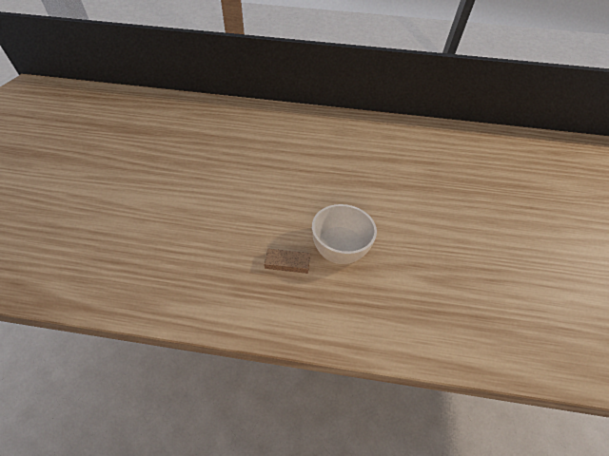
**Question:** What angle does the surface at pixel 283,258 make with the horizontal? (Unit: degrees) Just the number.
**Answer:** 0

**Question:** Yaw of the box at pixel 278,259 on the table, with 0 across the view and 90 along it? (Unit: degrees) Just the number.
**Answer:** 6

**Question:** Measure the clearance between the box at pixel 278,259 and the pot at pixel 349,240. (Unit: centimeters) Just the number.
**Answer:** 1.4

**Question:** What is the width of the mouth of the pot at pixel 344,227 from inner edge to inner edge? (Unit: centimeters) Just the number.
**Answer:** 9.7

